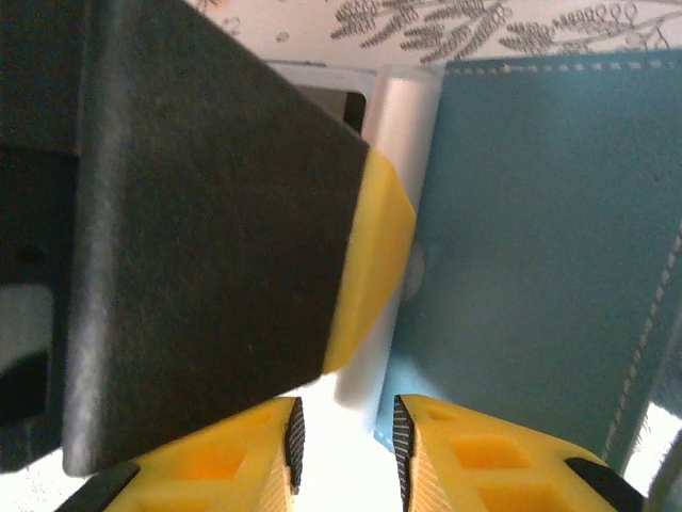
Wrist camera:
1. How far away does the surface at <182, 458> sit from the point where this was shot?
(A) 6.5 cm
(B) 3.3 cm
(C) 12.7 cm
(A) 6.5 cm
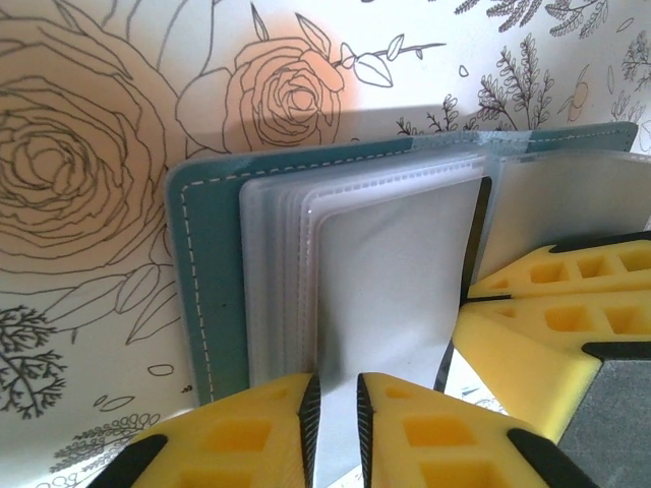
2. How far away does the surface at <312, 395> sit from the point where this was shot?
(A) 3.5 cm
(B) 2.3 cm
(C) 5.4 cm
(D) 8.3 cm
(D) 8.3 cm
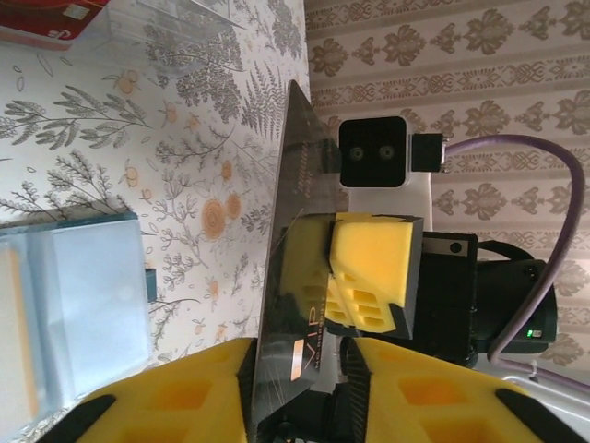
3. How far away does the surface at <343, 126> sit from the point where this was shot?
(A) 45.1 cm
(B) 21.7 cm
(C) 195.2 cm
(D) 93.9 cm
(B) 21.7 cm
